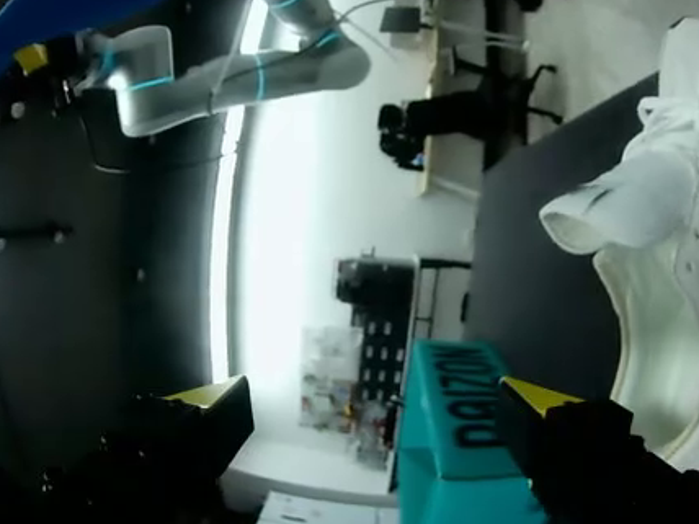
Query: Estimate how far from the lens the point at (333, 369) is.
A) 4.58 metres
B) 3.05 metres
Result: B
Query: Say the depth of the point at (342, 121).
A) 4.88 metres
B) 3.12 metres
Result: B
Query: Need to know the nearer one: the point at (239, 320) or the point at (494, 157).
A) the point at (494, 157)
B) the point at (239, 320)
Result: A
Query: Camera-to-point at (209, 239) range?
A) 2.82 metres
B) 4.50 metres
Result: A
Query: What is the distance between the camera and the point at (458, 162)?
A) 3.06 metres
B) 5.71 metres
Result: A
